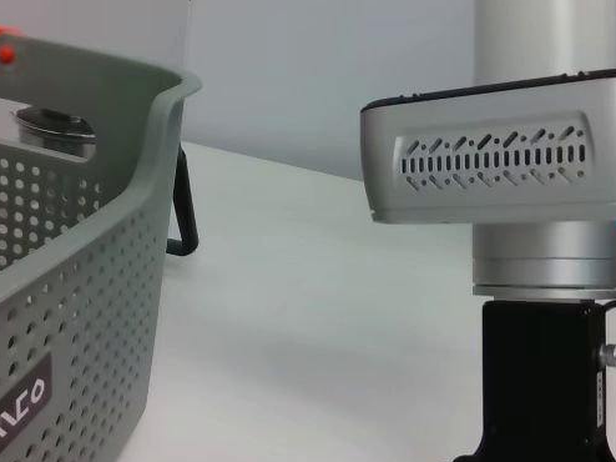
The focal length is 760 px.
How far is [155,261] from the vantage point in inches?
14.55

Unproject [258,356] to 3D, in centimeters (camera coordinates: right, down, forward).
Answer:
(-3.2, 8.2, 49.7)

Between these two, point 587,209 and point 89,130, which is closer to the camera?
point 587,209

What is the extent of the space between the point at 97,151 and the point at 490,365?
23.5cm

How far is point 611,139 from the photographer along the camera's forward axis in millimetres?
270

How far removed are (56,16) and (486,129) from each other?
1.612 feet

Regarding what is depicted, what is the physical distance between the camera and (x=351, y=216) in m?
0.763

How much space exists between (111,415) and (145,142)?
0.129 meters

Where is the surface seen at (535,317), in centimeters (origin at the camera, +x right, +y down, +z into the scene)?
(8.6, 3.3, 29.2)

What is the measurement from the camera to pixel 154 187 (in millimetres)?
319

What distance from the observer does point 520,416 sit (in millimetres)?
295

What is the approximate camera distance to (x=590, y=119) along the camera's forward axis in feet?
0.893

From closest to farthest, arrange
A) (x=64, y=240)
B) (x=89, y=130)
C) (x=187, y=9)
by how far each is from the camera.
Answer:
1. (x=64, y=240)
2. (x=89, y=130)
3. (x=187, y=9)

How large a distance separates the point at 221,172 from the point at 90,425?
1.714ft

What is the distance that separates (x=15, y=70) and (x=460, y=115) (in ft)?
0.819

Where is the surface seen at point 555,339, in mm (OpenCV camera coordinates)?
(92, 40, 289)

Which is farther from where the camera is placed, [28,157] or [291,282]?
[291,282]

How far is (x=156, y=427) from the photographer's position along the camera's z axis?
415 mm

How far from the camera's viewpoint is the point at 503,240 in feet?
0.994

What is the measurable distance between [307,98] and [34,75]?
1.725 feet

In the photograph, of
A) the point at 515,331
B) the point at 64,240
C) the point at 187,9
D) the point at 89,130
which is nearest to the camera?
the point at 64,240

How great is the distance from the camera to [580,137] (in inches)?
10.79
